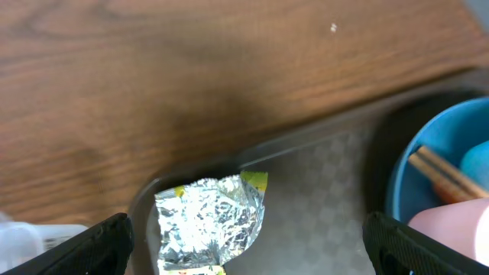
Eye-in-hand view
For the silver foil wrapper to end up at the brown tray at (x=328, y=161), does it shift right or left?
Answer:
Right
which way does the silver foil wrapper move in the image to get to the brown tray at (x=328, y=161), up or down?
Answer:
Up
